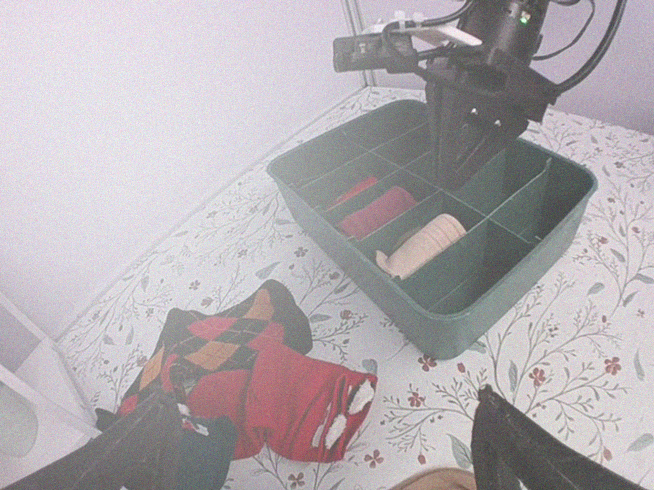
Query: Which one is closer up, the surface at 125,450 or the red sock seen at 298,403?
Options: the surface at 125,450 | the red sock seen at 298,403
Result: the surface at 125,450
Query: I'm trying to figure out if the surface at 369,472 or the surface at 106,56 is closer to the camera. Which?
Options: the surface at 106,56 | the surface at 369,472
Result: the surface at 369,472
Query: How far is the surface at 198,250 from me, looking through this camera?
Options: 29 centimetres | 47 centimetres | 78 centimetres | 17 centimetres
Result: 47 centimetres
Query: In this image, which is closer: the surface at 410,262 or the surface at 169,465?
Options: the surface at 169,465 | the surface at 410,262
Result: the surface at 169,465
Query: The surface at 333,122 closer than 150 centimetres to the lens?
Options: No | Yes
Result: Yes
